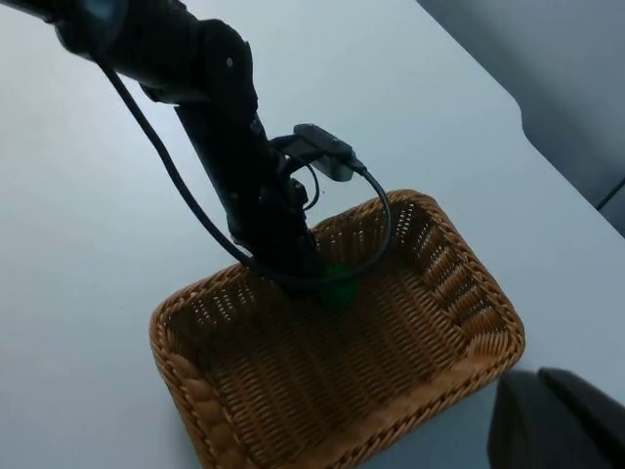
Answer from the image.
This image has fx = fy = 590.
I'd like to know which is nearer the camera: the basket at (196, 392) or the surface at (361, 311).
Should be the basket at (196, 392).
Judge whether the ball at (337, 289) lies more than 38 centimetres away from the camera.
Yes
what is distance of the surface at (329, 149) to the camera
It's 48.2 centimetres away.
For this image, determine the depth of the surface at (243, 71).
Its depth is about 39.5 centimetres.
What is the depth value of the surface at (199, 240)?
Roughly 61.0 centimetres from the viewpoint.
